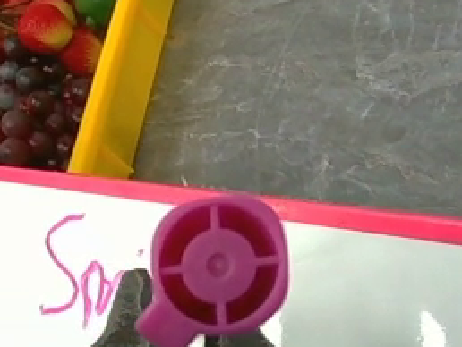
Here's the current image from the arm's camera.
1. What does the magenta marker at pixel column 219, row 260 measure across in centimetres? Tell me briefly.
Close to 1.9 cm.
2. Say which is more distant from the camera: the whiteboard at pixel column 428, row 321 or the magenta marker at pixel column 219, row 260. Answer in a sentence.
The whiteboard lies farther out.
